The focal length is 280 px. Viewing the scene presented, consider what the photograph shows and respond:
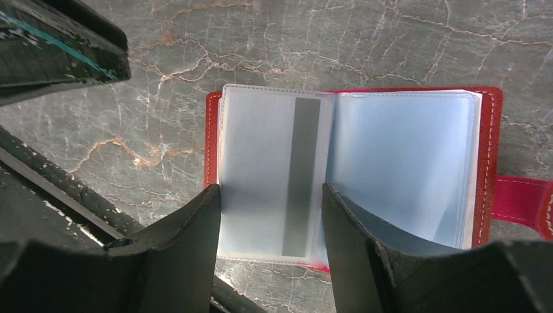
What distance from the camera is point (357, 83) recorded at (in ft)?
0.505

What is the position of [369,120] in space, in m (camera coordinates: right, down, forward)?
(0.048, -0.019, 0.144)

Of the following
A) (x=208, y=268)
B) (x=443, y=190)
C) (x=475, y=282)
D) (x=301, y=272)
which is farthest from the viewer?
(x=301, y=272)

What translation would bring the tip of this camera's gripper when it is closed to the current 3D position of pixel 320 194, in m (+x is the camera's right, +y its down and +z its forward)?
(0.025, 0.003, 0.000)

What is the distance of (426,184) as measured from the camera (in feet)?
0.446

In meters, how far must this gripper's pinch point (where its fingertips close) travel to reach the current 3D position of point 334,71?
0.075

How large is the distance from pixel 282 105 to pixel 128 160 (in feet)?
0.455

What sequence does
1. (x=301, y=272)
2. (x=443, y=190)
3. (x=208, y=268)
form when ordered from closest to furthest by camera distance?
1. (x=208, y=268)
2. (x=443, y=190)
3. (x=301, y=272)

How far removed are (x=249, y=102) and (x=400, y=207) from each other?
3.66 inches

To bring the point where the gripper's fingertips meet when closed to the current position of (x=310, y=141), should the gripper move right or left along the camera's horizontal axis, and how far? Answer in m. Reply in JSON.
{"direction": "right", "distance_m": 0.020}

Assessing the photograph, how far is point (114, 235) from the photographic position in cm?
23.2

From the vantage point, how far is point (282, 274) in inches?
6.93

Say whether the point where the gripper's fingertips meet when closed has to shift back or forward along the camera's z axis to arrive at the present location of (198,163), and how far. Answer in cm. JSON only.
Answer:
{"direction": "forward", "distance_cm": 4.3}

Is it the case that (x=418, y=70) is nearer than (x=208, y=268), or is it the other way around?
(x=208, y=268)

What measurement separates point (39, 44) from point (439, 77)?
17.3 centimetres

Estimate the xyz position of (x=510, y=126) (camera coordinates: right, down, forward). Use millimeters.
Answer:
(111, -15, 131)

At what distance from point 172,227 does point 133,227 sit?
0.520 feet

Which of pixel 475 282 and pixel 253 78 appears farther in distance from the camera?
pixel 253 78

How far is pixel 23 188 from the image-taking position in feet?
0.853

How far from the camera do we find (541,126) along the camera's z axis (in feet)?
0.418

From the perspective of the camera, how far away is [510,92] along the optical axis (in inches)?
5.15

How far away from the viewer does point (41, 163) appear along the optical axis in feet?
0.837

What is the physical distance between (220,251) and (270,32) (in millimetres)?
130

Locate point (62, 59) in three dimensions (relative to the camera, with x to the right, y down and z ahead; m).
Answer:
(-0.082, -0.038, 0.107)

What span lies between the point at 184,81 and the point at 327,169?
115 mm

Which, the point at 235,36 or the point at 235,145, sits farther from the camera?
the point at 235,36

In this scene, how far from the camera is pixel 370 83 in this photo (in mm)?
152
